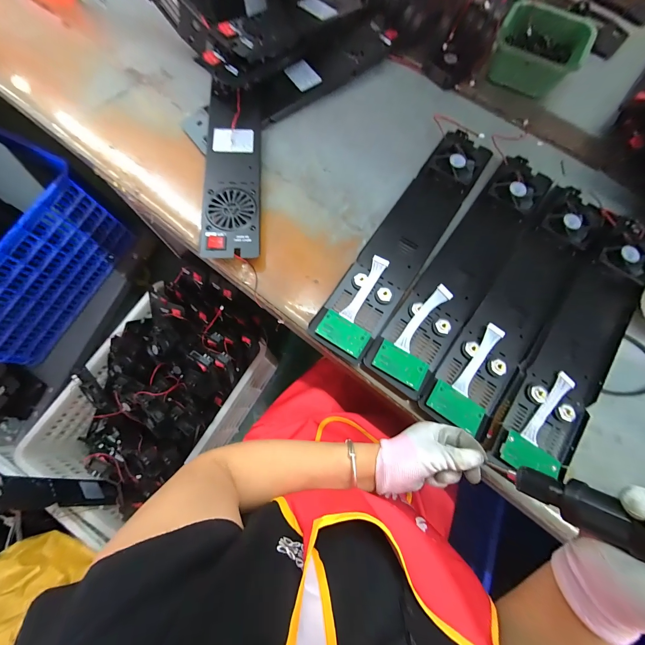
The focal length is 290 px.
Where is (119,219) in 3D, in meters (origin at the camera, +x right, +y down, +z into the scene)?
(-0.745, -0.378, 1.052)

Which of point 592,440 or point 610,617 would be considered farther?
point 592,440

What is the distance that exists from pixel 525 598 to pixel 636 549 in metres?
0.137

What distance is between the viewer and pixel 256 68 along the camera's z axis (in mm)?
540

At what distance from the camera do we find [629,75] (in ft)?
2.087

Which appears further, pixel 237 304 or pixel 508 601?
pixel 237 304

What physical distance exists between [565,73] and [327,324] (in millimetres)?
684

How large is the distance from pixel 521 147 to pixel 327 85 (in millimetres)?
413

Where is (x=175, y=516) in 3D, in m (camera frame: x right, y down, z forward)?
(-0.124, 0.164, 0.241)

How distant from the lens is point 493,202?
513 mm

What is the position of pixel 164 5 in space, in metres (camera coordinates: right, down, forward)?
(-0.311, -0.623, 0.562)

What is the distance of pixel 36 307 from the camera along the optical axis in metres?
0.943

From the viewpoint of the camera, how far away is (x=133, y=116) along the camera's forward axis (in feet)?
1.931

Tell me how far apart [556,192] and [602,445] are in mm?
425

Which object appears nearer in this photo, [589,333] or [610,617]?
[610,617]

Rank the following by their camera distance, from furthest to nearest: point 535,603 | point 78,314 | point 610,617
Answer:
point 78,314 → point 535,603 → point 610,617

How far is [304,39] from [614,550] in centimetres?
87.2

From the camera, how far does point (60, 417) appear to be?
2.864ft

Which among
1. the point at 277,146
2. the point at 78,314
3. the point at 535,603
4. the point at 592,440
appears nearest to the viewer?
the point at 535,603

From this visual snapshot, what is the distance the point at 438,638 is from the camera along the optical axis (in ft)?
0.710

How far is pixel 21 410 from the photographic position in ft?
3.199

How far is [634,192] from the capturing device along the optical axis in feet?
1.680

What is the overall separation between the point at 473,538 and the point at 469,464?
65.6 centimetres
